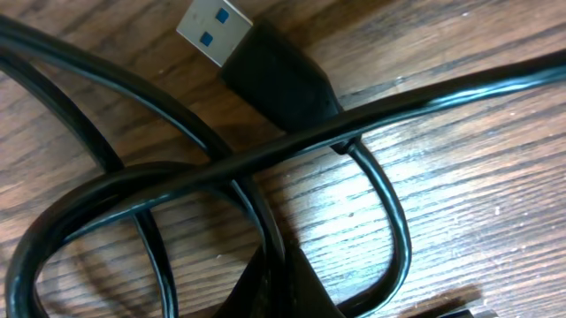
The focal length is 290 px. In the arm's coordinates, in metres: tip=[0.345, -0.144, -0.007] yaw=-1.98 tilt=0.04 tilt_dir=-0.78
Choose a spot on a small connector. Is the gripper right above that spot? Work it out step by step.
Small connector: pixel (215, 26)
Going straight down, the gripper lands at: (280, 259)
Error right in the picture ≈ -0.015 m
Error up in the picture ≈ 0.071 m
Picture right, in the arm's axes = (cos(yaw), sin(yaw)) = (cos(-1.98), sin(-1.98)) = (-0.398, -0.917)
Picture up, in the arm's axes = (-sin(yaw), cos(yaw)) = (0.917, -0.398)
Move = error right × picture right + error up × picture up = -0.015 × (-0.398, -0.917) + 0.071 × (0.917, -0.398) = (0.071, -0.015) m
Target = tip + move = (0.345, -0.144) + (0.071, -0.015) = (0.416, -0.159) m
Length of the move = √(0.071² + (-0.015)²) = 0.073 m
Lined up (within 0.02 m)? 0.073 ≥ 0.02, so no
